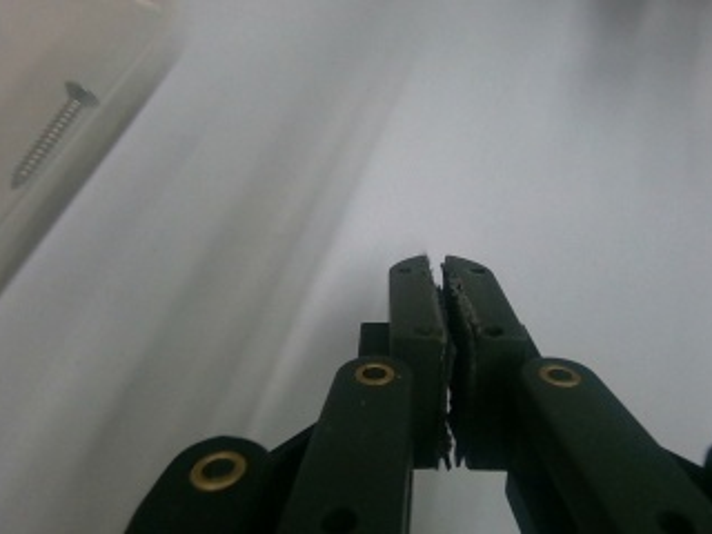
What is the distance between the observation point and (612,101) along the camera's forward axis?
0.156 m

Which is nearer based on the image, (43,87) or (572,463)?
(572,463)

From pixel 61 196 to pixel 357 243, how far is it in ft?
0.251

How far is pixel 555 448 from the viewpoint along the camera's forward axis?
5.7cm

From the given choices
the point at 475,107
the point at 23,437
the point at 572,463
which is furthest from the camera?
the point at 475,107

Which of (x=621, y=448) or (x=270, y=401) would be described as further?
(x=270, y=401)

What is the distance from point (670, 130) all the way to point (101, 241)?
0.576 feet

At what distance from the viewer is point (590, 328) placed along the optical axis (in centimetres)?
12.3

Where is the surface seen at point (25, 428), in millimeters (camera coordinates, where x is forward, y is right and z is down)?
(106, -69, 34)

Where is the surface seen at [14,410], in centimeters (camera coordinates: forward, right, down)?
(10.7, -7.2, 3.0)

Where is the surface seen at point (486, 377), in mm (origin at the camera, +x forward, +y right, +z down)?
(75, 21, 17)

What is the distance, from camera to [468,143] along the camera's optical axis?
0.474ft

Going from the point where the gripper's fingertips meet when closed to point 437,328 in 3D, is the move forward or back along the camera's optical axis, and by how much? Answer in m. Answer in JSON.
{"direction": "back", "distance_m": 0.032}

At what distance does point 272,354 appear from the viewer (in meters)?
0.115

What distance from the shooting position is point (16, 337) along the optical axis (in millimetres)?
113

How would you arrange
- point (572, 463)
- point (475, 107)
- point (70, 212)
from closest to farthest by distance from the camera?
point (572, 463) < point (70, 212) < point (475, 107)

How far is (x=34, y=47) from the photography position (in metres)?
0.147

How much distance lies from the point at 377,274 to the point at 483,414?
0.182ft

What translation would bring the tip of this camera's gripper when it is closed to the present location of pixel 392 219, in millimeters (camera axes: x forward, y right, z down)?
(21, -9, -20)

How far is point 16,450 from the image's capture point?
104 mm

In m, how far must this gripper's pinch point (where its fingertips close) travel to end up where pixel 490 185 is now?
0.046

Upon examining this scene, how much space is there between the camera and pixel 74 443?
0.345 ft

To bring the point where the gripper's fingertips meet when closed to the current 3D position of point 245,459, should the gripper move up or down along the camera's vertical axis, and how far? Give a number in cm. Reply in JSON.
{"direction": "down", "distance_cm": 1.6}

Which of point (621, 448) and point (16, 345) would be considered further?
point (16, 345)

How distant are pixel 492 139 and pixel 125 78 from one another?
11.0 cm

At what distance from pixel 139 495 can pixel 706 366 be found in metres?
0.141

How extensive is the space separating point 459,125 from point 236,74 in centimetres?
7.0
